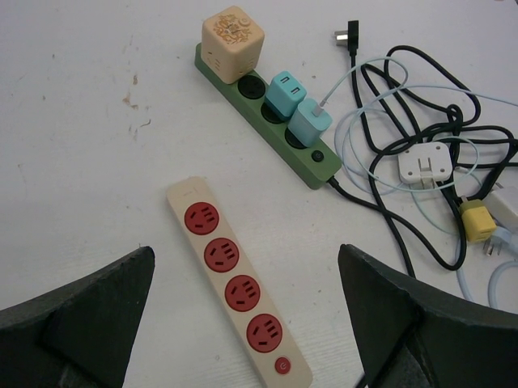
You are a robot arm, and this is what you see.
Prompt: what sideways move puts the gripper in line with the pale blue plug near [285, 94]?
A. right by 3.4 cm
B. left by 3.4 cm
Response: A

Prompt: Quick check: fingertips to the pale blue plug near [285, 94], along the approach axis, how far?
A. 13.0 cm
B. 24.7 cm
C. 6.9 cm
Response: B

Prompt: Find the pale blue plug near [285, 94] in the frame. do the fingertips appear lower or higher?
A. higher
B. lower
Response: B

